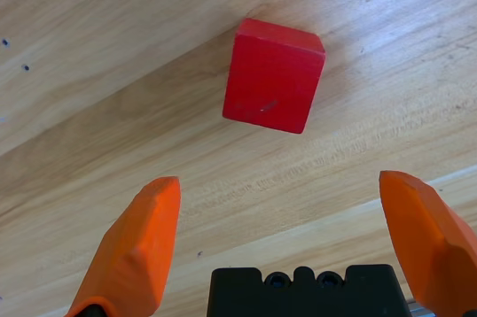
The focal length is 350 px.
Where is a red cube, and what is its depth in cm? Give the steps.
Position in the image: (273, 76)
Edge pixels: (230, 66), (316, 85)
Span in the image = sqrt((316 - 230)^2 + (85 - 66)^2) = 88 px
Actual span ≈ 3.9 cm
Distance from the camera = focal length * actual span / span in the image = 350 * 3.9 / 88 = 15.5 cm
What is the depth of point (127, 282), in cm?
9.4
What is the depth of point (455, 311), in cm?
9.6
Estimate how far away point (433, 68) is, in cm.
18.7
